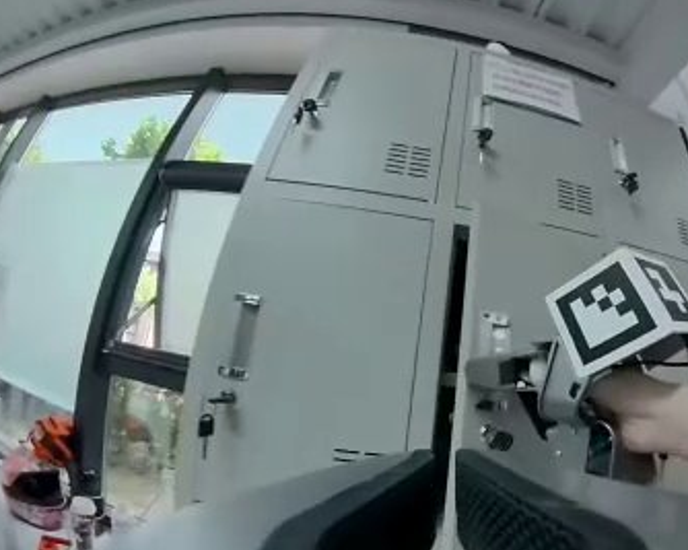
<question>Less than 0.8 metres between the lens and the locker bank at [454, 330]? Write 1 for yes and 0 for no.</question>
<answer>1</answer>
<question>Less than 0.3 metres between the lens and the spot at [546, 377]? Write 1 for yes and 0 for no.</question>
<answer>1</answer>
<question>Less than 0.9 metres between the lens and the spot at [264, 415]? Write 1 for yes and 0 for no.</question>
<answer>1</answer>
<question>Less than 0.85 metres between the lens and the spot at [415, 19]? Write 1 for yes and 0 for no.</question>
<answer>0</answer>
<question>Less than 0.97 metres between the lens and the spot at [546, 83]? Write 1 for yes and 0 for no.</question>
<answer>1</answer>
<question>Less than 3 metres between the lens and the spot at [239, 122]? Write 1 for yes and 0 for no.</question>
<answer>1</answer>
